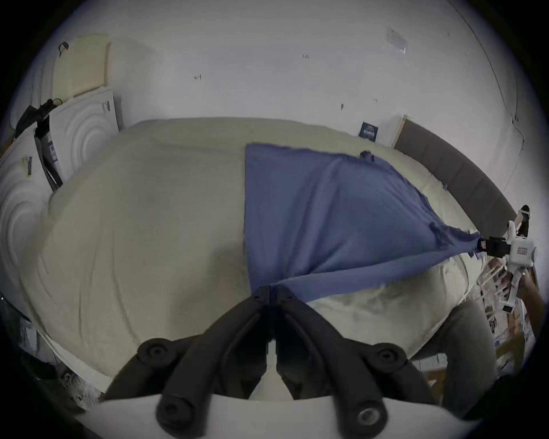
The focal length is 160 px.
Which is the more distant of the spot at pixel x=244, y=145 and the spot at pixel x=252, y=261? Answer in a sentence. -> The spot at pixel x=244, y=145, it's more distant.
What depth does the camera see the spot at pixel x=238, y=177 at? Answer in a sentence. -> I'd say 12.9 inches.
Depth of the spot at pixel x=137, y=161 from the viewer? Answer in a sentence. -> The spot at pixel x=137, y=161 sits about 13.4 inches away.
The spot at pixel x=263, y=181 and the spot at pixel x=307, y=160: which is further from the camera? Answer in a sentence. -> The spot at pixel x=307, y=160 is farther.
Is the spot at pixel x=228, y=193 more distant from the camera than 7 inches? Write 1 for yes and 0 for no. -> 1
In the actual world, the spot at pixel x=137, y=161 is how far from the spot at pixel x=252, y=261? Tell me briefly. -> Roughly 17.9 inches.
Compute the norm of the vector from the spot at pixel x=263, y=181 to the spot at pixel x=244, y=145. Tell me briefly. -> About 8.6 inches.
